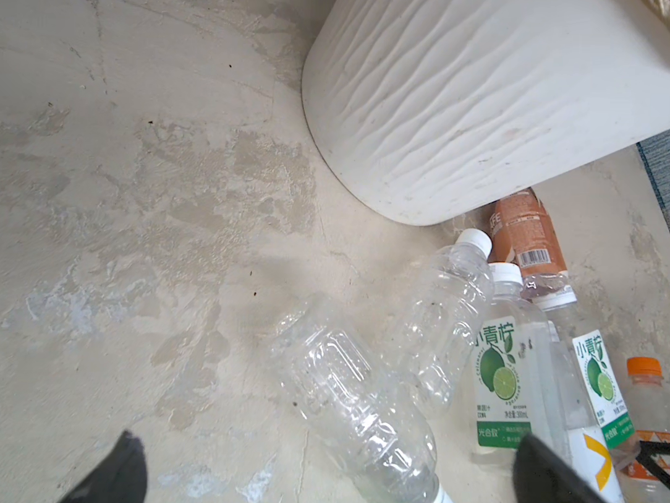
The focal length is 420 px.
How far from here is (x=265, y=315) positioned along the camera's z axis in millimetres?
304

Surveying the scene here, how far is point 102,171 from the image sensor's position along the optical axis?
0.271 meters

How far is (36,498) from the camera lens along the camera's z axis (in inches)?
8.55

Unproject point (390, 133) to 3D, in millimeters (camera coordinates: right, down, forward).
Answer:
(39, -82, 299)

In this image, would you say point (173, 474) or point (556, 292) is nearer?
point (173, 474)

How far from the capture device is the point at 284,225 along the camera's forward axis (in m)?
0.330

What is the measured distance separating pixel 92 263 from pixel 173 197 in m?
0.066

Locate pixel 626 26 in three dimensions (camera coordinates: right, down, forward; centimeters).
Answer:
(13.1, -9.4, 18.1)

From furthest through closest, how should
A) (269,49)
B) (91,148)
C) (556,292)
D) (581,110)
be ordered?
1. (556,292)
2. (269,49)
3. (91,148)
4. (581,110)

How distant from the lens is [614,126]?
0.236 meters

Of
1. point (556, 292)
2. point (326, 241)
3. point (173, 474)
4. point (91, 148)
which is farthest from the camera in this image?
point (556, 292)

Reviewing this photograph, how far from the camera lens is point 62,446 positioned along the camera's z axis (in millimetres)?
227

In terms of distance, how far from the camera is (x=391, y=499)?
27.0cm

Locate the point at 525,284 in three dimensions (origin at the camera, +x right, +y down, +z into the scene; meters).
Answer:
(0.183, 0.028, 0.407)

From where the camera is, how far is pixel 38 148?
25.6 centimetres

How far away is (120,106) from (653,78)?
12.67 inches

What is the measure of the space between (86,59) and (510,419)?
405mm

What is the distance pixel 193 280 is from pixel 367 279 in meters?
0.145

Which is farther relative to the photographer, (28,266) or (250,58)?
(250,58)

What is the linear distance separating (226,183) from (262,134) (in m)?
0.057

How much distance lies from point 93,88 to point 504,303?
358 mm

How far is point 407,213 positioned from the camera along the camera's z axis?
0.374 m

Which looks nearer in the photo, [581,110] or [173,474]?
[581,110]
